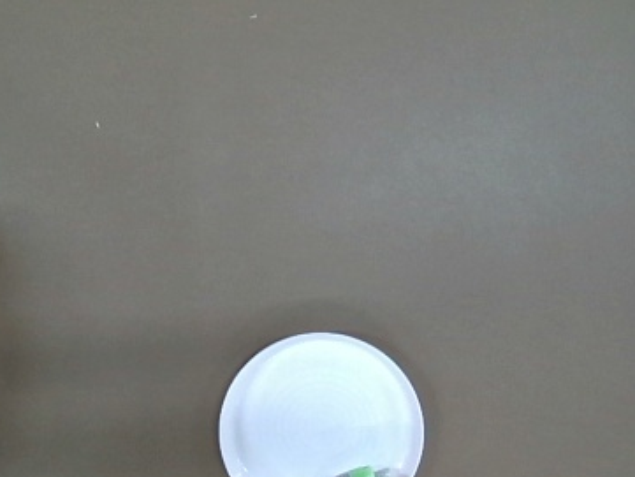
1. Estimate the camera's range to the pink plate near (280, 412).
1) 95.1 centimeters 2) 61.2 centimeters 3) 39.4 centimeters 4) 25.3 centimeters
2)
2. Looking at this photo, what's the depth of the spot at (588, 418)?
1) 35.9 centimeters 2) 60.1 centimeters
2)
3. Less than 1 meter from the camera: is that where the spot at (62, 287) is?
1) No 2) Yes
2)
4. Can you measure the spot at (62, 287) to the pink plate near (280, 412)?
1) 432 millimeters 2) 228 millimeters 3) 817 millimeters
2)
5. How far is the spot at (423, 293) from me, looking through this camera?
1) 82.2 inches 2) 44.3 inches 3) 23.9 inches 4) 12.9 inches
3)
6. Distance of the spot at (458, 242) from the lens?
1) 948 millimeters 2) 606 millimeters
2)
